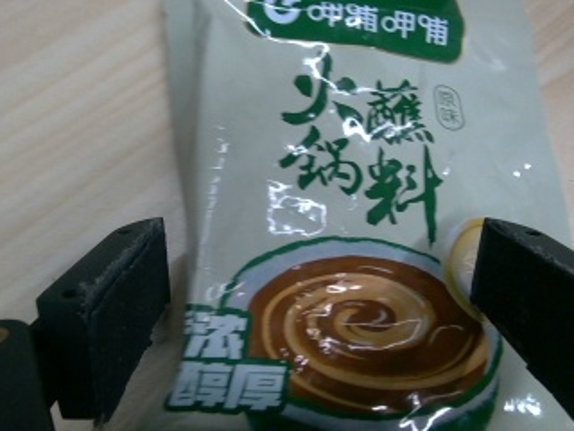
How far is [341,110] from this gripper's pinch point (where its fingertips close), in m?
0.04

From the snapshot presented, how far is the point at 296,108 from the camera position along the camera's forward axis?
117mm

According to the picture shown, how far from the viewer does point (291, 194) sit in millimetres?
103

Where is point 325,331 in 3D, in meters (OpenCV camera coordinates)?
(0.009, 0.027, 0.090)

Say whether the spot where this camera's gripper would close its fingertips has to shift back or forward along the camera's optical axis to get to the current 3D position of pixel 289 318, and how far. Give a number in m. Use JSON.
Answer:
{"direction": "back", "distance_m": 0.024}

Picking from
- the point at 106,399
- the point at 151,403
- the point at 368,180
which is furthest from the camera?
the point at 368,180

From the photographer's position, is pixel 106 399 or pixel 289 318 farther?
pixel 289 318

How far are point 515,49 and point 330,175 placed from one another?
8.7cm

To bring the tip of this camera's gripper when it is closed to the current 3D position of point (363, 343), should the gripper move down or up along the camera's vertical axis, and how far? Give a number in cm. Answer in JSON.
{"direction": "down", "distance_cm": 2.2}

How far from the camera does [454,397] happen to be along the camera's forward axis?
90 mm

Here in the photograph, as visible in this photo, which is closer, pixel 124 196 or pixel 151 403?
pixel 151 403

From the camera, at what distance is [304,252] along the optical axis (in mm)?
97

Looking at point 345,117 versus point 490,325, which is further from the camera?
point 345,117

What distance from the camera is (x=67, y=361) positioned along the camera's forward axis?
0.06 metres

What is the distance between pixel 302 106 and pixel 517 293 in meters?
0.08

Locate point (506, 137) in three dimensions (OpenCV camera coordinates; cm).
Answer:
(7.0, -2.5, 12.4)

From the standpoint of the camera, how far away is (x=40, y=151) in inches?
4.68

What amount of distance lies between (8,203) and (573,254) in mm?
141

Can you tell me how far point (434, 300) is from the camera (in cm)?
9.9

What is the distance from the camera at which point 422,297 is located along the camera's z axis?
99 millimetres

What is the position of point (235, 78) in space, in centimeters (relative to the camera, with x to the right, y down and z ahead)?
(-1.5, -4.2, 11.8)

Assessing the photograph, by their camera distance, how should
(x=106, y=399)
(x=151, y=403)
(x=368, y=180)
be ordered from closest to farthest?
(x=106, y=399)
(x=151, y=403)
(x=368, y=180)

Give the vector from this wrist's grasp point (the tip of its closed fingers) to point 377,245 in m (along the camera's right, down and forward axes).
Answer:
(0.014, 0.000, -0.011)

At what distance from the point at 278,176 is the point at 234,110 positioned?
0.083ft

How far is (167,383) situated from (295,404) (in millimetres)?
30

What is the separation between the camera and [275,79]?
120mm

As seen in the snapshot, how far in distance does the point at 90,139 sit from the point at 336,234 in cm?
8.2
